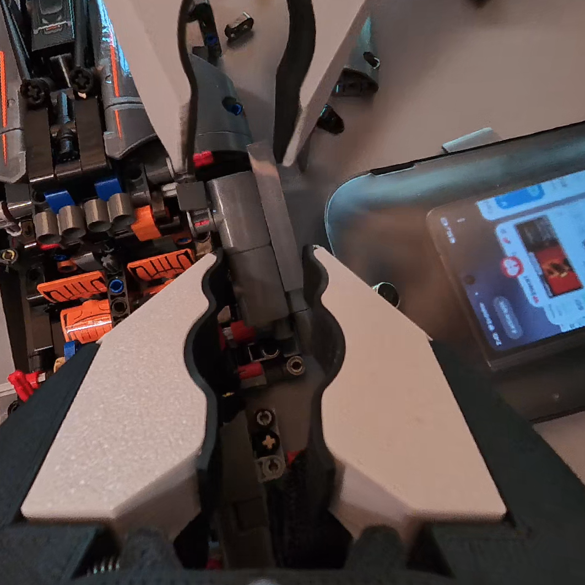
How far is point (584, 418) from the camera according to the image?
0.178 meters

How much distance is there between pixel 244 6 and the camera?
23.0 centimetres

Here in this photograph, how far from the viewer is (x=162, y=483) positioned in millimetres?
65

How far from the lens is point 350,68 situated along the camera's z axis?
7.95 inches

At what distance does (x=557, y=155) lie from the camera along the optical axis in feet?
0.631

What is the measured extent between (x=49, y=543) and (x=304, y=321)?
4.07 inches

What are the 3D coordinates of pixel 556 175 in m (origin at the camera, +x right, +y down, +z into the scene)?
(0.106, -0.047, 0.189)

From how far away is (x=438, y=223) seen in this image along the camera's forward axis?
0.180 metres

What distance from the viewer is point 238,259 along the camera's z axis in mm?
139

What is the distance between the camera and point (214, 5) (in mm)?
231

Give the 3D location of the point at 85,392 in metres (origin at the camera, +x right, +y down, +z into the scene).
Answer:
(-0.039, 0.018, 0.079)

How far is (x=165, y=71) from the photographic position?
10.5cm

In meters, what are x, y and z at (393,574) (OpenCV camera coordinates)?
(0.011, 0.033, 0.052)
